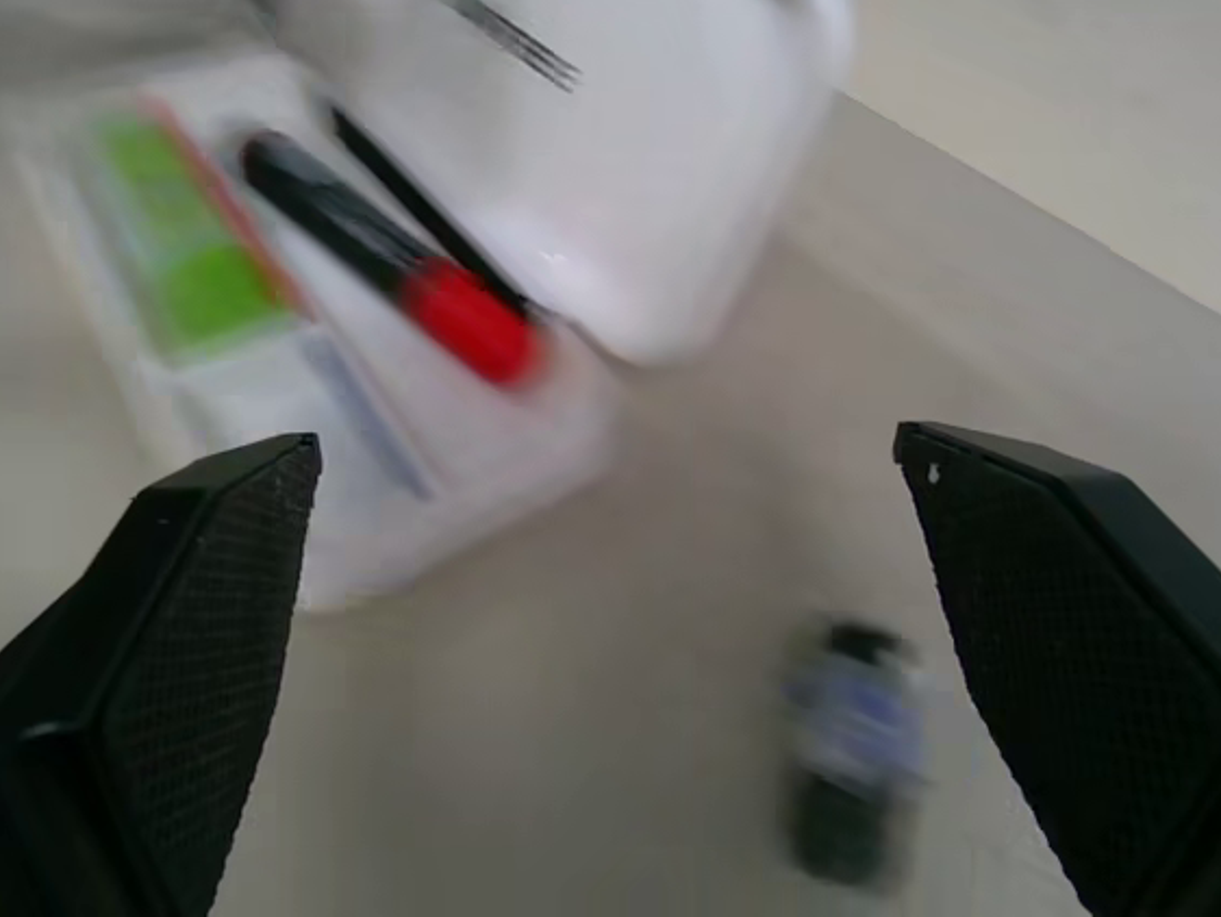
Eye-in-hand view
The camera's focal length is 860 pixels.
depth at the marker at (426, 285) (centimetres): 20.3
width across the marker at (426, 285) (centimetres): 1.6
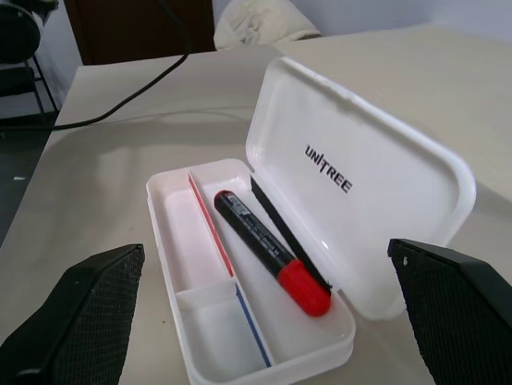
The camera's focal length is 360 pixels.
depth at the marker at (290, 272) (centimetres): 20.6
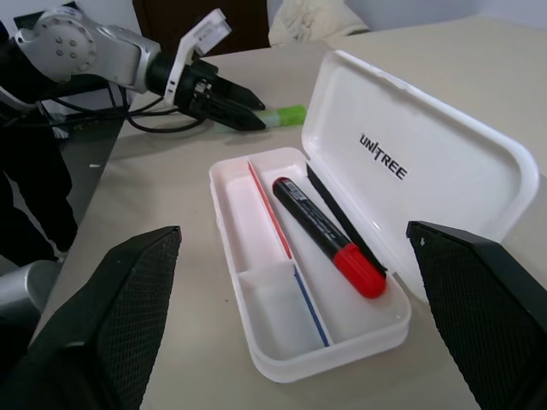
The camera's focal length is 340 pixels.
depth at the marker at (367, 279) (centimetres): 18.8
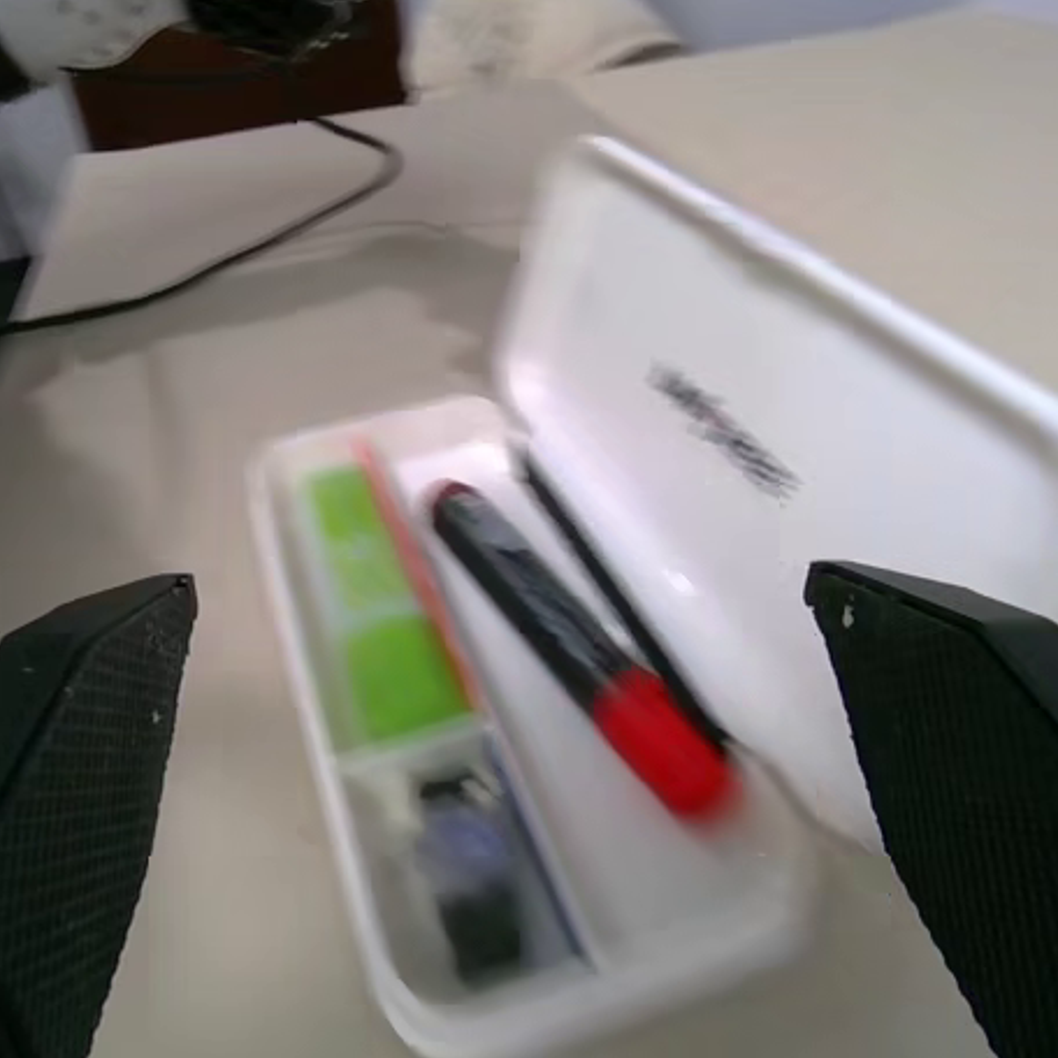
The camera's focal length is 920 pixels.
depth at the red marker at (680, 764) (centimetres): 18.9
